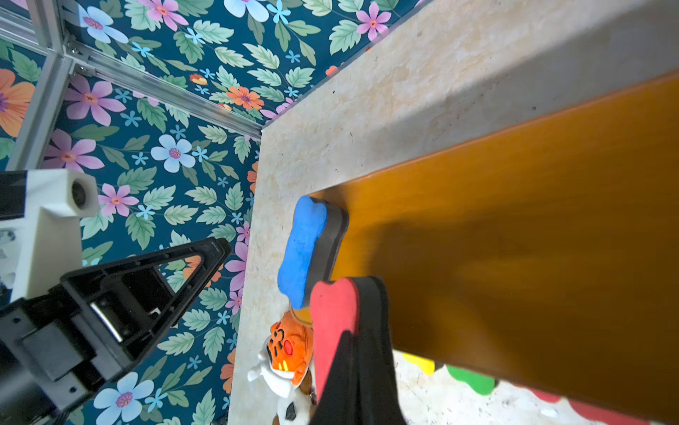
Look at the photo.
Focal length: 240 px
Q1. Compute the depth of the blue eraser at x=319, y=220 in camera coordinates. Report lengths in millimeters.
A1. Roughly 158 millimeters from the viewpoint.

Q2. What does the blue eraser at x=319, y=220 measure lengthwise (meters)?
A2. My estimate is 0.075 meters.

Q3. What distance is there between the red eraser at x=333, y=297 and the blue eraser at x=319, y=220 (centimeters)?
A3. Estimated: 6.6 centimeters.

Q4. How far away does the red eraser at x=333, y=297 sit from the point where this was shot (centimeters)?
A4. Around 9.9 centimeters.

